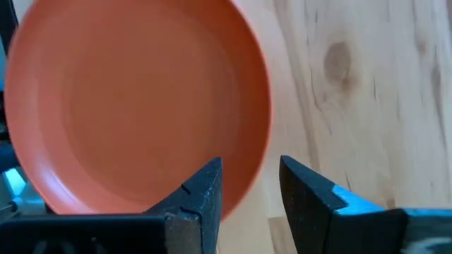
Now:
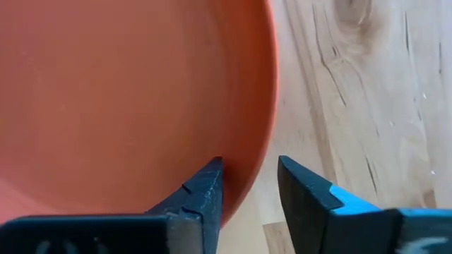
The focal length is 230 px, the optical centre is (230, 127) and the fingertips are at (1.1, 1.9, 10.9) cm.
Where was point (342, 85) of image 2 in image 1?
[329, 120]
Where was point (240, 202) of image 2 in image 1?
[244, 197]
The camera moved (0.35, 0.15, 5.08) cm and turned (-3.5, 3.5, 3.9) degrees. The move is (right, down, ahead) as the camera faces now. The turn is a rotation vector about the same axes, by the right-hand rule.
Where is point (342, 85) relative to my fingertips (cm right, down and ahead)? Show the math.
Same point in image 1: (329, 120)
Lens distortion: small
Without the rotation = (329, 120) rotated by (3.5, -3.5, -3.9) degrees = (312, 100)
Parallax in x = 312 - 342 = -30 px
Pixels from centre = 312 - 230 = 82 px
Depth = (focal length * move right - pixels from centre * move ahead) / parallax = (230 * 0.35 - 82 * 5.08) / (-30) = (80.5 - 416.56) / (-30) = -336.06 / (-30) = 11.2 cm
Right of the camera = (x - centre x) * depth / focal length = (342 - 230) * 11.2 / 230 = 5.5 cm
Down from the camera = (y - centre y) * depth / focal length = (85 - 127) * 11.2 / 230 = -2.0 cm
From the fingertips = (right, down, depth) - fingertips = (5.5, -2.0, 11.2) - (1.1, 1.9, 10.9) = (4.4, -3.9, 0.3) cm
Between the fingers? no
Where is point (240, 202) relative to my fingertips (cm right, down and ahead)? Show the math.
Same point in image 1: (244, 197)
Lens distortion: small
Without the rotation = (244, 197) rotated by (3.5, -3.5, -3.9) degrees = (234, 181)
Parallax in y = 181 - 202 = -21 px
Pixels from centre = 181 - 127 = 54 px
Depth = (focal length * move down - pixels from centre * move ahead) / parallax = (230 * 0.15 - 54 * 5.08) / (-21) = (34.5 - 274.32) / (-21) = -239.82 / (-21) = 11.4 cm
Right of the camera = (x - centre x) * depth / focal length = (240 - 230) * 11.4 / 230 = 0.5 cm
Down from the camera = (y - centre y) * depth / focal length = (202 - 127) * 11.4 / 230 = 3.7 cm
From the fingertips = (right, down, depth) - fingertips = (0.5, 3.7, 11.4) - (1.1, 1.9, 10.9) = (-0.6, 1.8, 0.5) cm
Between the fingers? no
